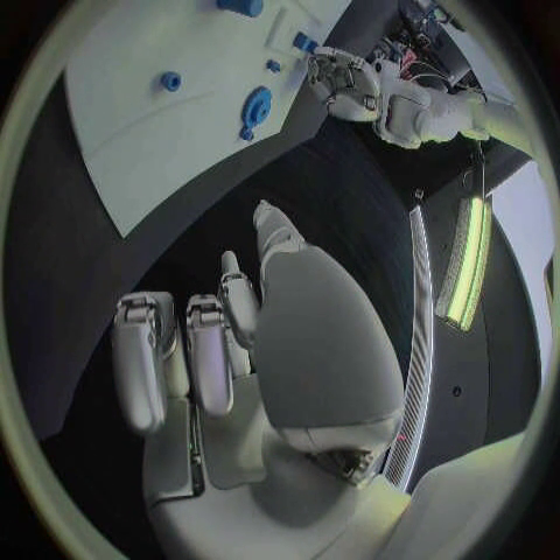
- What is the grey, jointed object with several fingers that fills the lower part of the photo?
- It is a robotic hand.
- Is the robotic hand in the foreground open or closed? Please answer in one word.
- Open
- What depth does the camera see point (154, 169) at, in m?
- approx. 0.133 metres
- hey which is further back, point (179, 161) or point (159, 127)
- point (179, 161)
- quick q: point (221, 116) farther from cam than the spot seen at (256, 109)?
- nope
- Now find how far the spot seen at (256, 109) is from point (198, 113). Answer in m.
- approx. 0.099 metres
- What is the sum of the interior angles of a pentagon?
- 540 degrees
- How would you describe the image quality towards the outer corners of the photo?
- The corners are dark because the circular edge of the lens limits the view.
